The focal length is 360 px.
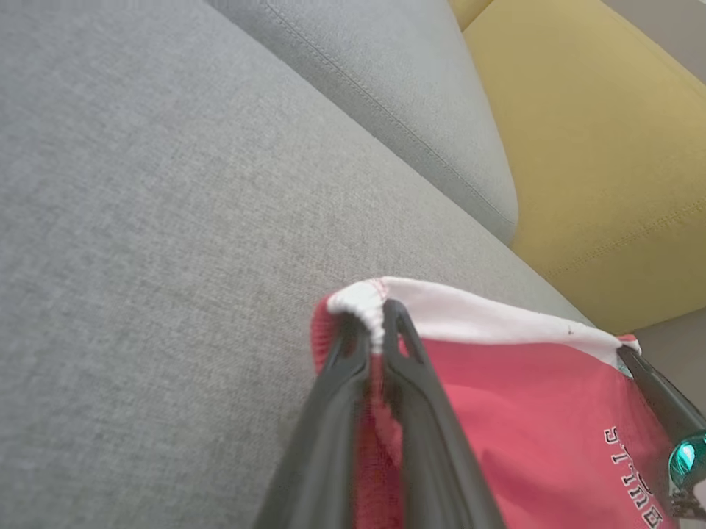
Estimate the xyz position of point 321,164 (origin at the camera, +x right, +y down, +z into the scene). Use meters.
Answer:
(-0.017, -0.055, 0.201)

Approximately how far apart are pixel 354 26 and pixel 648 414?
1.609 feet

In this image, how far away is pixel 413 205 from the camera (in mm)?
255

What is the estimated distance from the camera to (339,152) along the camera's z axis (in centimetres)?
22.3

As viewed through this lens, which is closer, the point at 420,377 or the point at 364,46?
the point at 420,377

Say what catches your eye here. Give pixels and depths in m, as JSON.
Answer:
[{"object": "mustard-yellow cushion", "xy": [624, 155], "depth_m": 0.556}]

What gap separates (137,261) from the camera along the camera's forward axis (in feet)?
0.360

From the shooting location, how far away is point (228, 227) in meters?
0.136

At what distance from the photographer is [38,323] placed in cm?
8.8

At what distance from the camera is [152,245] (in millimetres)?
115

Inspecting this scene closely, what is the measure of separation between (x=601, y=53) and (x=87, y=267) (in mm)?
957

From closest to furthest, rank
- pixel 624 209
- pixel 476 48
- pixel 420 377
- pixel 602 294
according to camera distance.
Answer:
pixel 420 377, pixel 624 209, pixel 602 294, pixel 476 48

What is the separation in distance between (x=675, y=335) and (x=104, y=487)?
2.922 feet

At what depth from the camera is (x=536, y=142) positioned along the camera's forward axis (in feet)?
2.364

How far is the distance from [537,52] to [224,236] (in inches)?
40.81

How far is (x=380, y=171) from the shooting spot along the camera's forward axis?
9.82 inches

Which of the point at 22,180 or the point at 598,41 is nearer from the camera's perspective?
the point at 22,180

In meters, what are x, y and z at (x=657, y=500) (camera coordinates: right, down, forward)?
(0.189, 0.147, 0.197)
